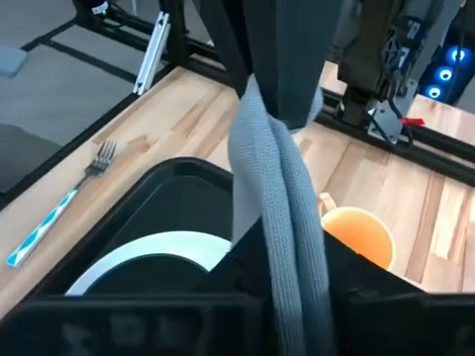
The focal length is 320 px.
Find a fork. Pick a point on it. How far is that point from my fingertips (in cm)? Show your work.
Where the fingertips would meet: at (291, 230), depth ≈ 10.9 cm
Fork: at (101, 161), depth ≈ 49.4 cm
Ahead = object depth - fingertip depth = 49.4 - 10.9 = 38.5 cm
Right of the fingertips ≈ -25.5 cm
Down from the fingertips ≈ -4.1 cm
Distance = sqrt(ahead^2 + right^2 + down^2) = sqrt(38.5^2 + (-25.5)^2 + (-4.1)^2) = 46.4 cm
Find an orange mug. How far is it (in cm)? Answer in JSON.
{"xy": [350, 222], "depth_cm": 37.1}
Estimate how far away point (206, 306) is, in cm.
3.3
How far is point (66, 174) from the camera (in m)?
0.48
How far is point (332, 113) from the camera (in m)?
0.57
